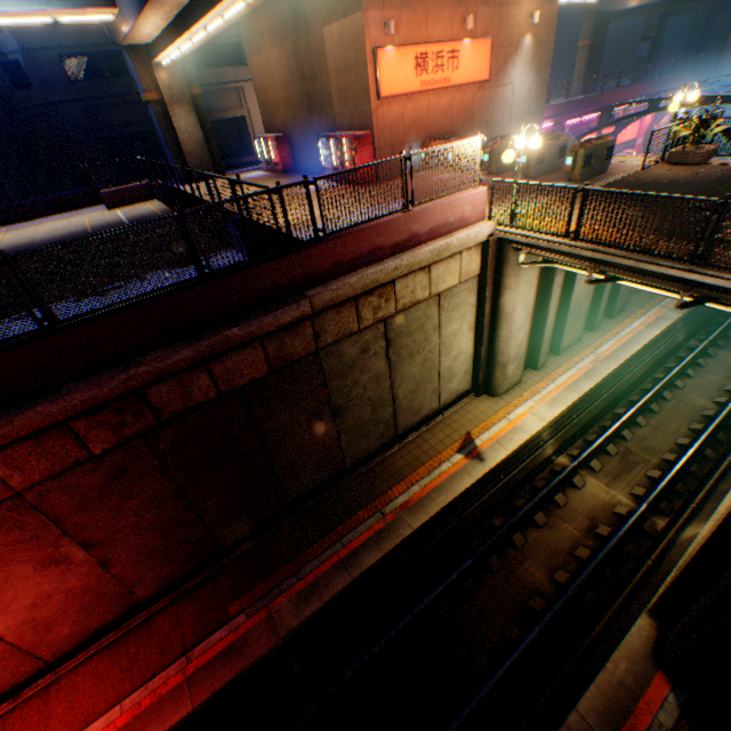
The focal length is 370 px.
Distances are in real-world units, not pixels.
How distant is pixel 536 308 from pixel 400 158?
25.5ft

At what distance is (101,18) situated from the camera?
16.5 metres

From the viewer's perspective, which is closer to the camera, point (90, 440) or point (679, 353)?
point (90, 440)

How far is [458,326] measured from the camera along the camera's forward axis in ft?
38.3

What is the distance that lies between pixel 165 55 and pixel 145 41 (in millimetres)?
970

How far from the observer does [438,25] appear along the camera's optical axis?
1540 cm

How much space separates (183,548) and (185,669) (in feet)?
8.03

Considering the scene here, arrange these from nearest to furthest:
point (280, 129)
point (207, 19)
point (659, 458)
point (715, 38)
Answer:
point (659, 458), point (207, 19), point (280, 129), point (715, 38)

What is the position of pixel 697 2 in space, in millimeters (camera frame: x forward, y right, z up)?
(33219, 30156, 32959)

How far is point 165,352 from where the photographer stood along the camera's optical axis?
22.0ft

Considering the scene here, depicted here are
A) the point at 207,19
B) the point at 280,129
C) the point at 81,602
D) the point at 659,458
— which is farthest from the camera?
the point at 280,129

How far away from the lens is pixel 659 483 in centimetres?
1105

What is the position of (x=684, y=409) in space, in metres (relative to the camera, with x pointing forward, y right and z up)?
(13.65, 11.92, -1.64)

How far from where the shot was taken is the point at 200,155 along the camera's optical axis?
77.6ft

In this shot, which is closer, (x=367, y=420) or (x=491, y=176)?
(x=367, y=420)

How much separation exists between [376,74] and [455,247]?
10041mm

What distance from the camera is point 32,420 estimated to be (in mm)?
5836

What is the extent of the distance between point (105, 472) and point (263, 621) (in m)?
5.01

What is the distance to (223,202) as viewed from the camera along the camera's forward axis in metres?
6.46

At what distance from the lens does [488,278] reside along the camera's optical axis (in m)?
10.9

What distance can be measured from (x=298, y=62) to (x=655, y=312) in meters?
20.8

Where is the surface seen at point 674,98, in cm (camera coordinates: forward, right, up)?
(1284, 1085, 937)
